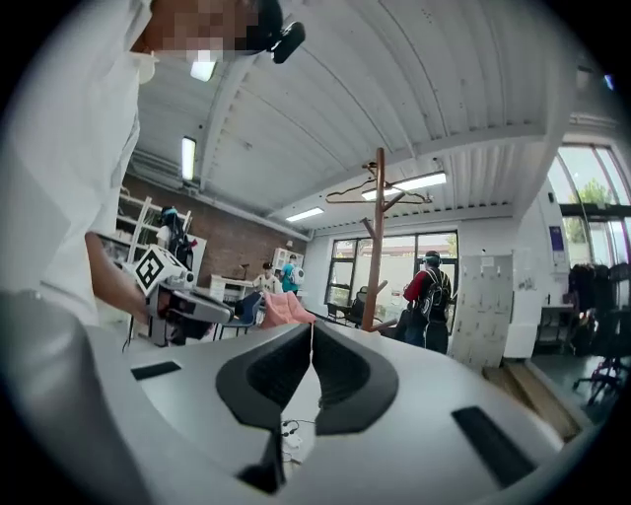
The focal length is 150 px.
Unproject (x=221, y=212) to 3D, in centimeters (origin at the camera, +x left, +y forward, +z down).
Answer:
(267.7, 375.8, -109.0)

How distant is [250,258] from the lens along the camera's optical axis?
4335 mm

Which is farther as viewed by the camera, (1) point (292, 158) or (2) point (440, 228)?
(2) point (440, 228)

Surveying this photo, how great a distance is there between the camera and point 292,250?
210.30 inches

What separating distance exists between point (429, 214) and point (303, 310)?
10.996 ft

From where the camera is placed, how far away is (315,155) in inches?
81.78

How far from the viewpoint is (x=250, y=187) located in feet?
10.725

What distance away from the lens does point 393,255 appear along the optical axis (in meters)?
3.670

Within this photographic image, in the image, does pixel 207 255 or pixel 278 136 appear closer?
pixel 278 136

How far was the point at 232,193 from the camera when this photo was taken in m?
3.611

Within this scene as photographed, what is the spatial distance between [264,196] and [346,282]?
3.388 meters

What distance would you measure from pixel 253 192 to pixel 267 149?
64.98 inches

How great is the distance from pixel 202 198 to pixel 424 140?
4.706m

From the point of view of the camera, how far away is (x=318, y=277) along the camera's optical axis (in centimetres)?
494.5

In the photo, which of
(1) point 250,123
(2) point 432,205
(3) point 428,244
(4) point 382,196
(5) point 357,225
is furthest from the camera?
(5) point 357,225

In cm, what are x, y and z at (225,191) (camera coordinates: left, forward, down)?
(244.1, 351.9, -159.7)

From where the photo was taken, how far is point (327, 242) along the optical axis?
5078 millimetres

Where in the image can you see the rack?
(375, 247)
